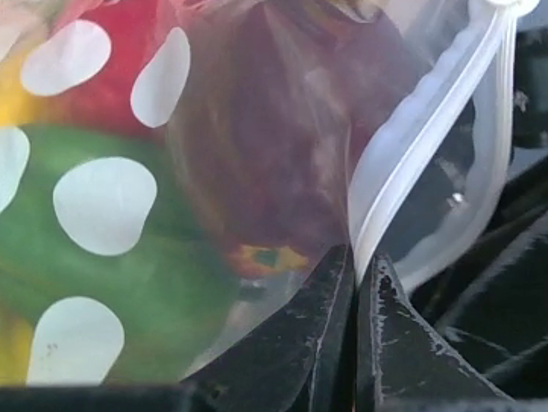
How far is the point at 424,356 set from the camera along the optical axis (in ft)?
0.278

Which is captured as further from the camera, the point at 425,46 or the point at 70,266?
the point at 70,266

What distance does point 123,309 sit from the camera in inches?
7.18

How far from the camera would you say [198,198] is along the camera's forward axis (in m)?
0.173

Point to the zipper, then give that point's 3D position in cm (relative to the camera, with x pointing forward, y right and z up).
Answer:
(425, 133), at (13.0, 3.1, 1.5)

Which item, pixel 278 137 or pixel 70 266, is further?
pixel 70 266

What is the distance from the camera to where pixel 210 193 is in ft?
0.559

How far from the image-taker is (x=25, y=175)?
0.646 feet

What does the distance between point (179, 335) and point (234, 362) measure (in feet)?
0.302

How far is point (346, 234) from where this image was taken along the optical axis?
139 mm

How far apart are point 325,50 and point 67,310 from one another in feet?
0.324

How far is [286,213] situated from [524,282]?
56mm

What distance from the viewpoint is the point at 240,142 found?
0.163 m

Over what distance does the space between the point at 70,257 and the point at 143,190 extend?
1.10 inches

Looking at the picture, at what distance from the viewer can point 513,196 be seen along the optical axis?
16.1 cm

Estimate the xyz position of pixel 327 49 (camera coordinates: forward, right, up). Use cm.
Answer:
(15.4, 1.3, 3.7)

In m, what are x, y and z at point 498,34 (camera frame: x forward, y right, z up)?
(0.135, 0.049, 0.037)
